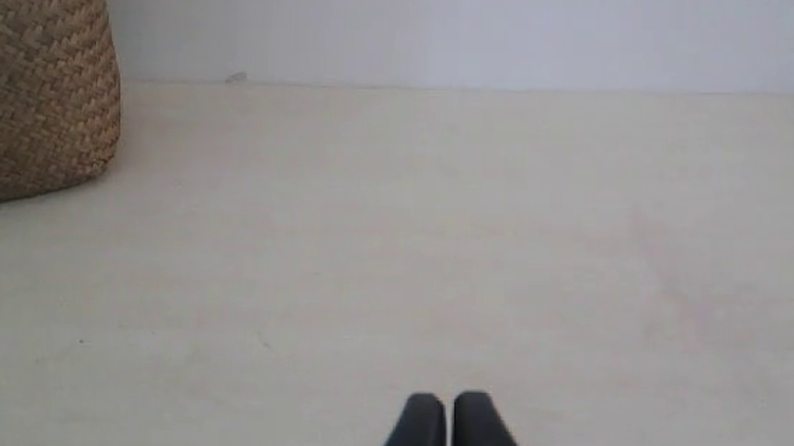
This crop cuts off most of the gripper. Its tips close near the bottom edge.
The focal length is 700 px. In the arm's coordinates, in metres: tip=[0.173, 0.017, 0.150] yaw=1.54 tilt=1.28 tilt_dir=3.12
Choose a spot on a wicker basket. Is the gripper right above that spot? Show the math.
Wicker basket: at (59, 66)
Where the gripper would land: below the picture
Error right in the picture: about -0.243 m
Error up in the picture: about 0.343 m
Picture right, in the arm's axes = (cos(yaw), sin(yaw)) = (cos(1.54), sin(1.54)) = (0.031, 1.000)
Picture up, in the arm's axes = (-sin(yaw), cos(yaw)) = (-1.000, 0.031)
Move = error right * picture right + error up * picture up = -0.243 * (0.031, 1.000) + 0.343 * (-1.000, 0.031) = (-0.351, -0.232) m
Goal = tip + move = (0.173, 0.017) + (-0.351, -0.232) = (-0.178, -0.215) m
Distance to move = sqrt((-0.351)^2 + (-0.232)^2) = 0.421 m
Lined up (within 0.02 m)? 0.421 >= 0.02, so no
